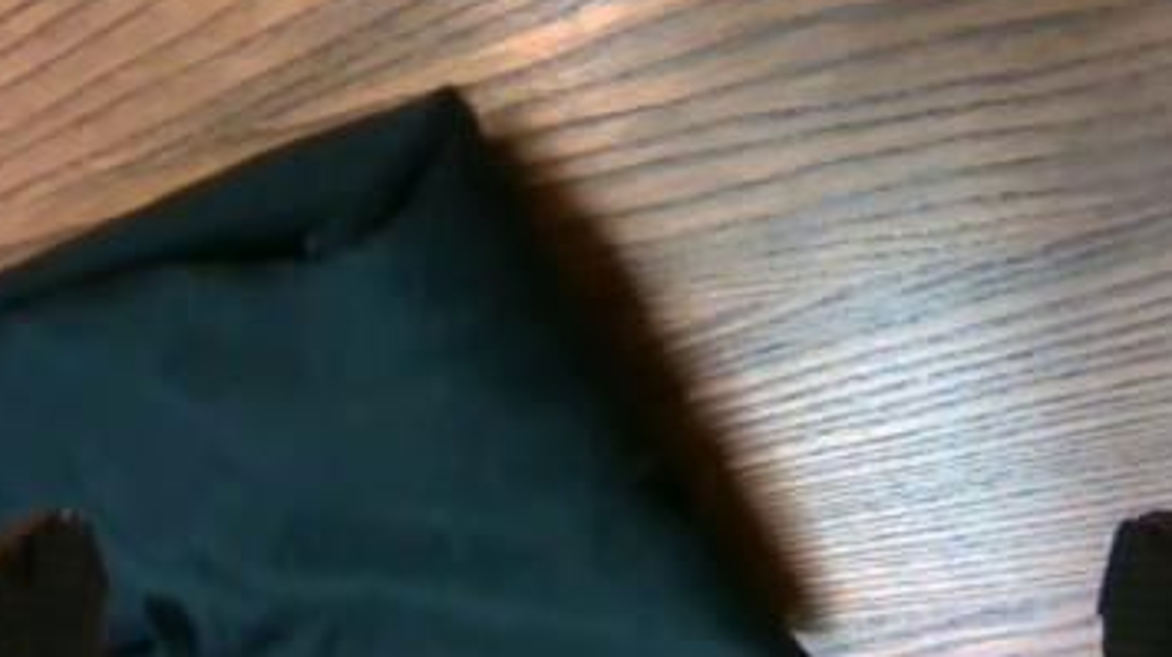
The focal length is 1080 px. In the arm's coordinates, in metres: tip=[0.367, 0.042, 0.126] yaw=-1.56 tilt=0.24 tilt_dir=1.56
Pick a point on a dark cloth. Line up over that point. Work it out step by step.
Dark cloth: at (292, 378)
Spot straight below the gripper: (765, 82)
Offset right in the image ≈ -0.098 m
Offset up in the image ≈ -0.070 m
Image right, in the arm's axes = (cos(yaw), sin(yaw)) = (cos(-1.56), sin(-1.56)) = (0.011, -1.000)
Image up, in the arm's axes = (-sin(yaw), cos(yaw)) = (1.000, 0.011)
Move = offset right × image right + offset up × image up = -0.098 × (0.011, -1.000) + (-0.070) × (1.000, 0.011) = (-0.071, 0.097) m
Goal = tip + move = (0.367, 0.042) + (-0.071, 0.097) = (0.296, 0.139) m
Distance to move = √((-0.071)² + 0.097²) = 0.120 m
Lined up to begin with (within 0.02 m)? 0.120 ≥ 0.02, so no
